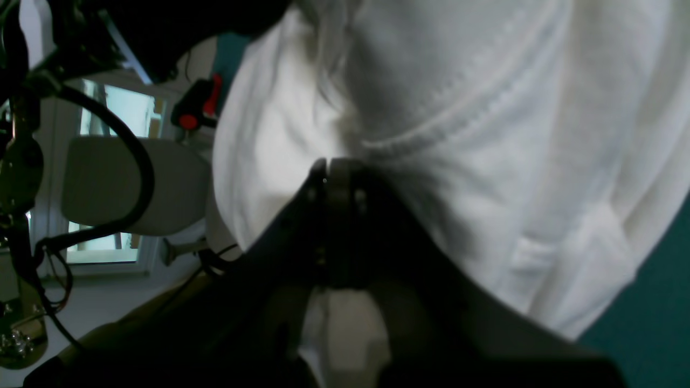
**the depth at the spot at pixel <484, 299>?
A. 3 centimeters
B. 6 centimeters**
B. 6 centimeters

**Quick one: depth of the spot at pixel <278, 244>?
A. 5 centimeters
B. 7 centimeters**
B. 7 centimeters

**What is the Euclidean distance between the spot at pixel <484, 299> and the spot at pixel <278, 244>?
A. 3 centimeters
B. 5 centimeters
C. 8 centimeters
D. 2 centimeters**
B. 5 centimeters

